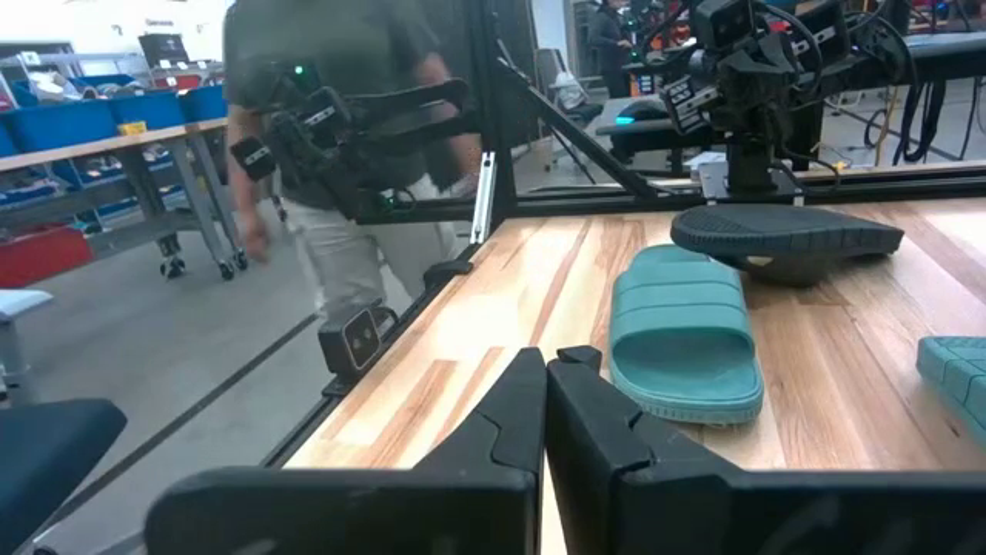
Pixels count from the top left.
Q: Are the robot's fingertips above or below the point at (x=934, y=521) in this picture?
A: Above.
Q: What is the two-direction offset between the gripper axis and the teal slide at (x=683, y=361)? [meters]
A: 0.119 meters to the right / 0.118 meters down.
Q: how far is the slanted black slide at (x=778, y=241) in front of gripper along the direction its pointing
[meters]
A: 0.313 meters.
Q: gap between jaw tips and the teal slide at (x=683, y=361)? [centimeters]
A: 26.7 centimeters.
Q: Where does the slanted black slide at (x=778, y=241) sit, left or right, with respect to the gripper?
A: Right.
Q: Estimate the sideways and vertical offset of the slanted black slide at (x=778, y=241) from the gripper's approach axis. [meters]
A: 0.230 meters to the right / 0.063 meters down.
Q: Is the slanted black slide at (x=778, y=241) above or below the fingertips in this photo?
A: Above.
